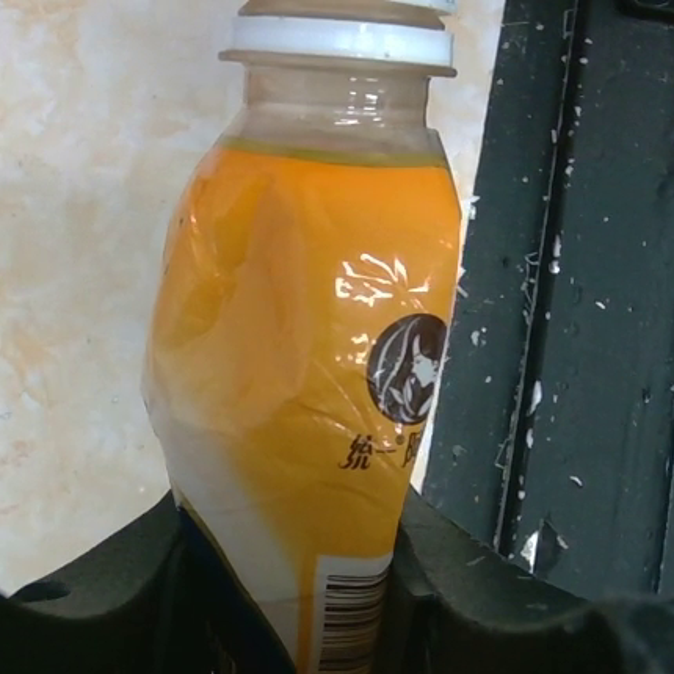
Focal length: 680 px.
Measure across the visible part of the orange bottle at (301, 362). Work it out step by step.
True size ~ 3.9 cm
Opposite edges: (148, 336), (438, 387)
Size in the image = sqrt((438 - 148)**2 + (387 - 336)**2) = 294 px
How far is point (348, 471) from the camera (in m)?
0.079
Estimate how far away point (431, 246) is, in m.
0.080
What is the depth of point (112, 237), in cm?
29.4
